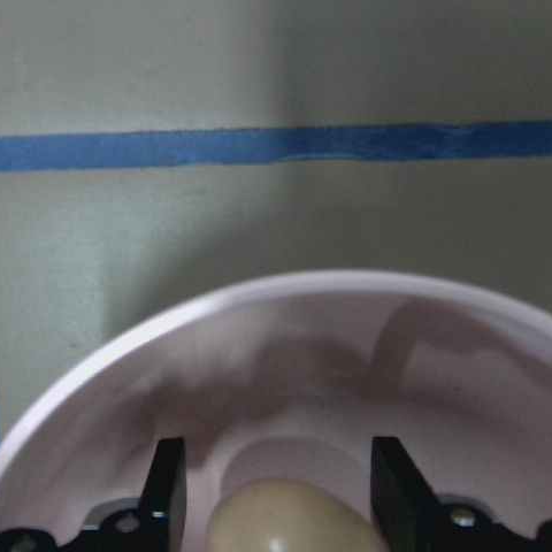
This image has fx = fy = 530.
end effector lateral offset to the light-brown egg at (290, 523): 0.003 m to the right
